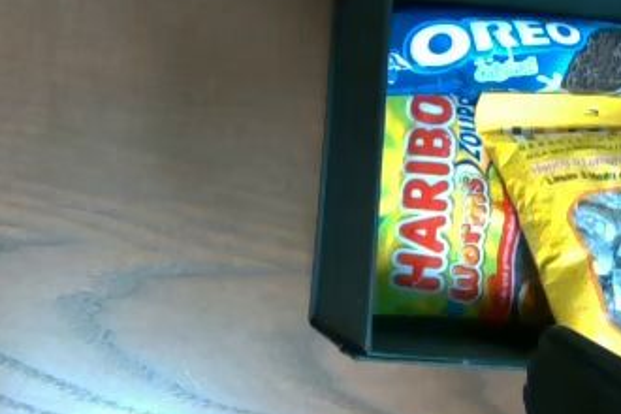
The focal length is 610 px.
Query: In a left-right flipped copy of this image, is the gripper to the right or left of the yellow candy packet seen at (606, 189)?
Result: Right
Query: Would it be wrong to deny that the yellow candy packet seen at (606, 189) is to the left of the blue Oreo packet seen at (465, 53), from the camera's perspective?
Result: No
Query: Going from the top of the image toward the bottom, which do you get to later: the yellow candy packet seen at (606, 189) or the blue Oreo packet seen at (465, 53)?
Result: The yellow candy packet
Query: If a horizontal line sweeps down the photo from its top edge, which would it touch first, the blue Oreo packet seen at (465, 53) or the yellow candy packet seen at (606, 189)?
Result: The blue Oreo packet
